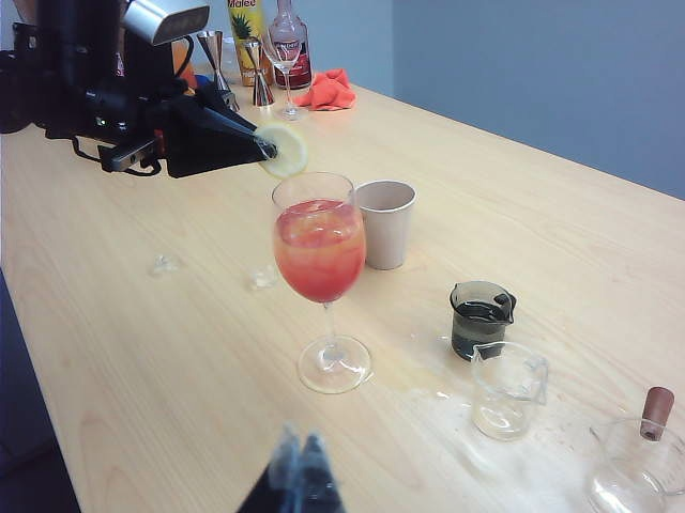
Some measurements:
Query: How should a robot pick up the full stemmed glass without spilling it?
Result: It should grip the stem gently, keep the glass upright and lift it slowly.
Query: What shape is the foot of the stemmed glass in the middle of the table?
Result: The foot is a flat, round disc.
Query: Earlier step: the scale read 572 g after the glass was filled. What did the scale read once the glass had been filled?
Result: The scale read 572 g.
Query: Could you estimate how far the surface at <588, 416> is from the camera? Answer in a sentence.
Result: The surface at <588, 416> has a depth from the camera of 43.0 centimeters.
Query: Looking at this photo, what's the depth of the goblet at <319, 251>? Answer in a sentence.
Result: The goblet at <319, 251> appears at a camera distance of 36.7 centimeters.
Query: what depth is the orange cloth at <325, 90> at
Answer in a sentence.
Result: Relative to the camera, the orange cloth at <325, 90> sits at a depth of 105.7 centimeters.
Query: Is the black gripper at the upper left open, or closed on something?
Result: It is closed on a pale yellow citrus slice.
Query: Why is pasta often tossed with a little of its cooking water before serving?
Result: The starch in the water helps the sauce thicken and cling to the pasta.
